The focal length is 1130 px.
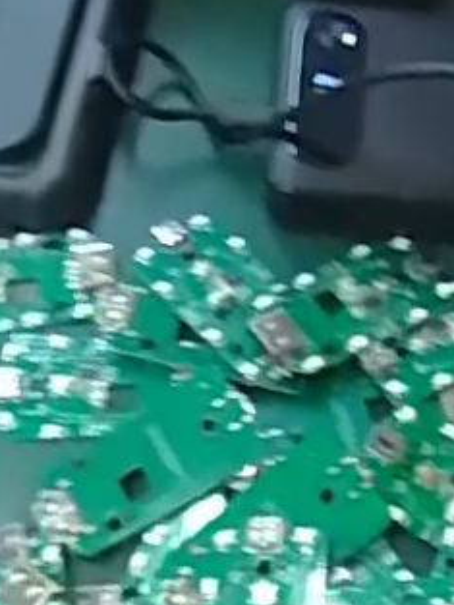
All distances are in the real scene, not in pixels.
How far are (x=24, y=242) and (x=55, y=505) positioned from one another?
0.277 feet

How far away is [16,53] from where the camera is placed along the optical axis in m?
0.34

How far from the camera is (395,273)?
1.115 feet

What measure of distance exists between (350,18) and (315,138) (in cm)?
4.4

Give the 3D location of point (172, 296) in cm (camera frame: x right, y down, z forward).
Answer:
(-1.6, -0.2, 33.5)

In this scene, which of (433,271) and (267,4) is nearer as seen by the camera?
(433,271)

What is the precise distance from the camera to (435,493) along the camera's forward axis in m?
0.31

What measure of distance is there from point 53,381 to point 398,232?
11.4cm

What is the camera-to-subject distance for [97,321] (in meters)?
0.34

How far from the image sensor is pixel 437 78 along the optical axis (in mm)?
303

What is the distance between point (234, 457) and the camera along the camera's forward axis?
0.31 metres

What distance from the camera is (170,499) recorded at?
305 millimetres

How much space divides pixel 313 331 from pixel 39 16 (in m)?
0.13

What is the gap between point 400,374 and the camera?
32.1 cm

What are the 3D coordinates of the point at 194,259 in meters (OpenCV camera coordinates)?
(-0.010, -0.013, 0.344)

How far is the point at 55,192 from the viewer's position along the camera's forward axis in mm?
340

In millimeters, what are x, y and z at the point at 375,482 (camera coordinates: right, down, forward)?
(41, 50, 307)

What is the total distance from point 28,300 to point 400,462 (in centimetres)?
12.0
